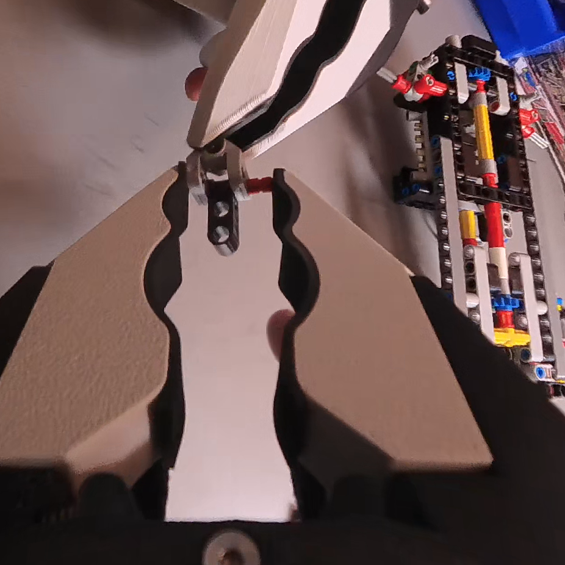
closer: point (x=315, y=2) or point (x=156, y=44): Point (x=315, y=2)
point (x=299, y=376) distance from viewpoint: 3.0 in
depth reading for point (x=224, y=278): 8.1 in
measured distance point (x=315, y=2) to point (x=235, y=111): 1.6 in
